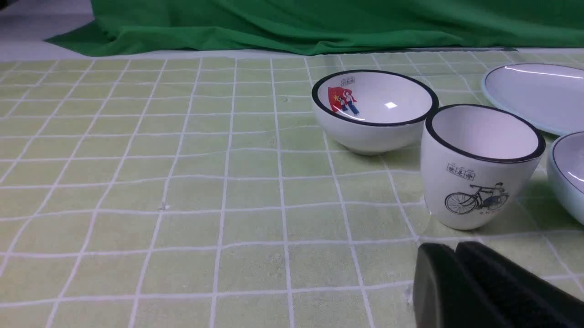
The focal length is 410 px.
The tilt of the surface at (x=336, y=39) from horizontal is 19°.
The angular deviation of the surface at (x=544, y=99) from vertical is 87°.
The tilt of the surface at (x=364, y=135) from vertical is 17°.
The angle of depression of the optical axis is 36°.
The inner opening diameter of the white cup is 6.9 cm.
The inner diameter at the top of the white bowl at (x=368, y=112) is 10.4 cm.
